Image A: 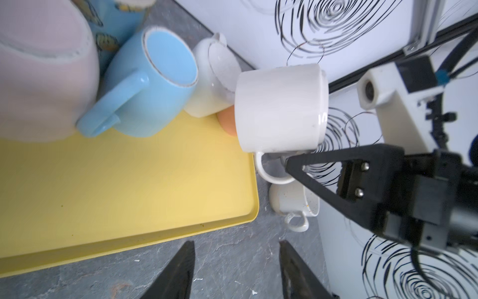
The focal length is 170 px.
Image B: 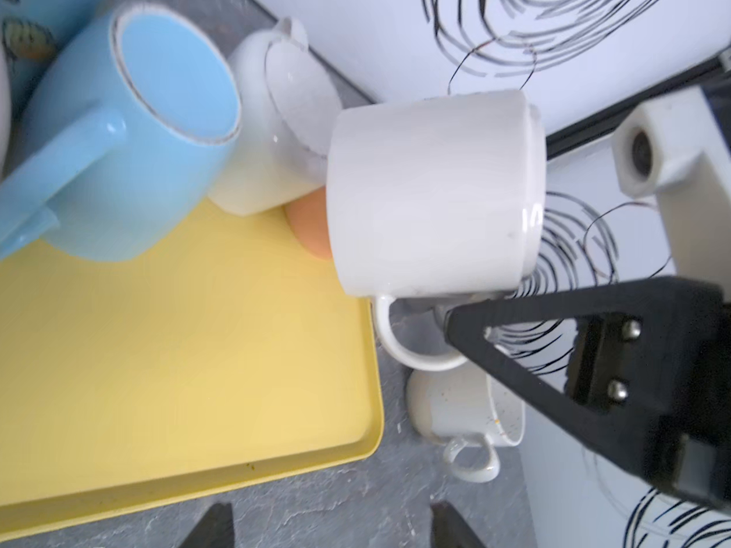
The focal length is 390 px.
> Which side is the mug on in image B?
Left
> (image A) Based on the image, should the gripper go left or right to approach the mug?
Left
